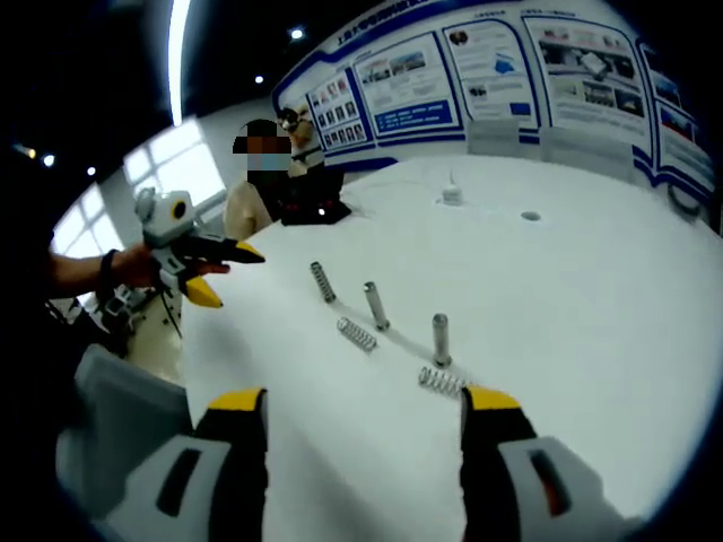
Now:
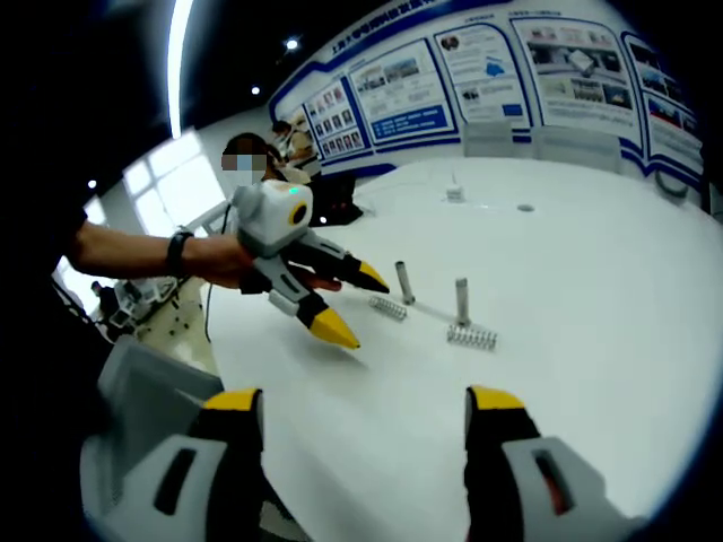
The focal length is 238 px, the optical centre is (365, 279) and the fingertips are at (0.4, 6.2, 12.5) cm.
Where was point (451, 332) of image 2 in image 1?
[426, 375]
